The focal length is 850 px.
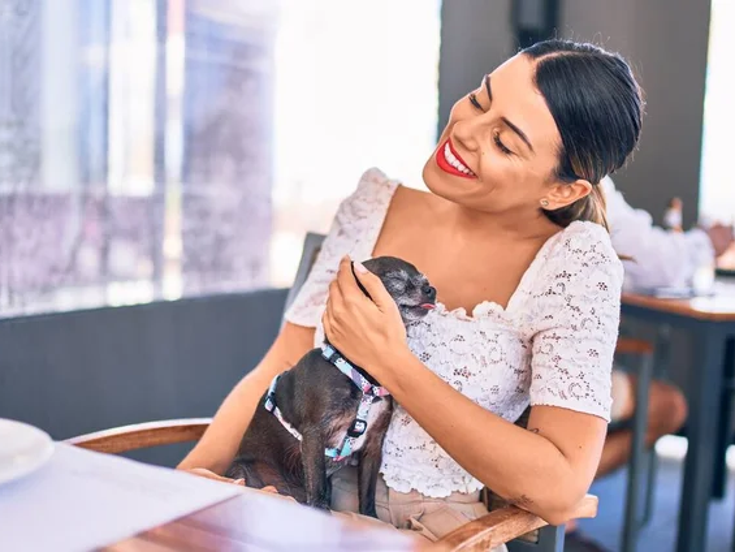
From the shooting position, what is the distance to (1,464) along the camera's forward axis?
759mm

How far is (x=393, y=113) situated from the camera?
396cm

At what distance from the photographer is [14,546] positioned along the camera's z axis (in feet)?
2.07

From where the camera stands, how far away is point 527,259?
1482mm

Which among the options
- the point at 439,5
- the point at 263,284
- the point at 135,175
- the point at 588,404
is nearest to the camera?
the point at 588,404

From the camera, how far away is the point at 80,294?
8.58ft

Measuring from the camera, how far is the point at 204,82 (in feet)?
9.89

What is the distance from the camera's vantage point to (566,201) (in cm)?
146

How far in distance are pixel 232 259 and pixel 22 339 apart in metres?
0.94

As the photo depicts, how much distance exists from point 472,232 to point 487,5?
3212mm

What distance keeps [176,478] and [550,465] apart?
623 mm

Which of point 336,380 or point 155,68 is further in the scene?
point 155,68

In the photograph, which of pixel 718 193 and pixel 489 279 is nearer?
pixel 489 279

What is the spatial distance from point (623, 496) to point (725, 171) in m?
2.03

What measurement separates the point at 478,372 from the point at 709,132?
386 cm

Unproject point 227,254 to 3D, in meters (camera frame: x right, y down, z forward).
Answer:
(-0.52, -0.08, 3.16)

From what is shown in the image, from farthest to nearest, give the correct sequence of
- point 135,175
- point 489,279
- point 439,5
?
point 439,5
point 135,175
point 489,279

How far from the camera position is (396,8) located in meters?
3.93

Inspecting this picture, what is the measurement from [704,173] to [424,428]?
3942 millimetres

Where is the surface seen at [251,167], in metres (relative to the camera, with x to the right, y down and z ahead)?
(-0.44, -0.41, 3.23)

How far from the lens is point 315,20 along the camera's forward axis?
11.3 feet

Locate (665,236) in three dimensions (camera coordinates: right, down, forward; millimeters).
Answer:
(1068, -142, 3031)
